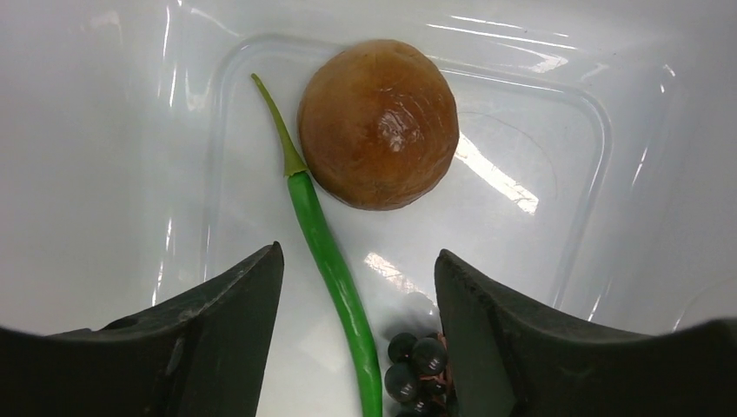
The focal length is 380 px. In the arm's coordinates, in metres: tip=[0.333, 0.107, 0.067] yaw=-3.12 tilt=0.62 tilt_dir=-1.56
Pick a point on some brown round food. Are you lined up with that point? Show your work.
Brown round food: pixel (377, 116)
Spot straight below the gripper: (358, 222)
Gap right in the picture ~ 0.009 m
Gap up in the picture ~ 0.055 m
Picture right, in the arm's axes = (cos(yaw), sin(yaw)) = (cos(-3.12), sin(-3.12)) = (-1.000, -0.022)
Picture up, in the arm's axes = (-sin(yaw), cos(yaw)) = (0.022, -1.000)
Move = gap right * picture right + gap up * picture up = 0.009 * (-1.000, -0.022) + 0.055 * (0.022, -1.000) = (-0.008, -0.055) m
New position = tip + move = (0.333, 0.107) + (-0.008, -0.055) = (0.325, 0.052) m
Distance to move = sqrt((-0.008)**2 + (-0.055)**2) = 0.056 m
Lined up (within 0.02 m)? 0.056 >= 0.02, so no
